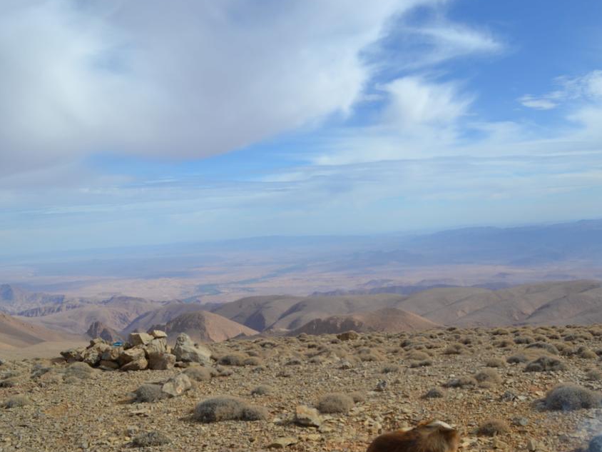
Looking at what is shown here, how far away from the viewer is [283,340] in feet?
103

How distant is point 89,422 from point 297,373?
732 cm

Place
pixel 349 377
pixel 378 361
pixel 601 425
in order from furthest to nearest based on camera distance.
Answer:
pixel 378 361, pixel 349 377, pixel 601 425

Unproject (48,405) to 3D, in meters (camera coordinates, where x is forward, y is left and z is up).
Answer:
(14.83, 7.12, -5.13)

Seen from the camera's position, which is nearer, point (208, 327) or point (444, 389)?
point (444, 389)

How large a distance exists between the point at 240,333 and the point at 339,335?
5143 cm

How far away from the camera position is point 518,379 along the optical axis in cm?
1390

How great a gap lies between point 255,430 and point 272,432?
1.58 feet

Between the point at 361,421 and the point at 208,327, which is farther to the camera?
the point at 208,327

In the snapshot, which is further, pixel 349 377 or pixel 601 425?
pixel 349 377

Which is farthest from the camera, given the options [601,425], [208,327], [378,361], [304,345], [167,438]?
[208,327]

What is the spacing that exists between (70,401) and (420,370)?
10860mm

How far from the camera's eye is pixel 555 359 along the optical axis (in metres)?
15.1

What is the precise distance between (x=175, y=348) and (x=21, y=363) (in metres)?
7.78

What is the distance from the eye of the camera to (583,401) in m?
10.5

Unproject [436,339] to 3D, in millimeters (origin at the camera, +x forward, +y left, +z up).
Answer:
(26228, -7310, -6108)

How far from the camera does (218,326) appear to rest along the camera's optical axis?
79.2 m

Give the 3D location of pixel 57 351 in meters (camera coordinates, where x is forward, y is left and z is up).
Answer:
(44.92, 20.78, -10.87)

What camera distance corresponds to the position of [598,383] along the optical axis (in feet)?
41.0

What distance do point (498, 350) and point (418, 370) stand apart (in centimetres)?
554

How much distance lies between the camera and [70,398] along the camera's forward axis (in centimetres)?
1556

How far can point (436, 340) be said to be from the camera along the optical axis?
25.8m

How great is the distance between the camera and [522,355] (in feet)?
55.4
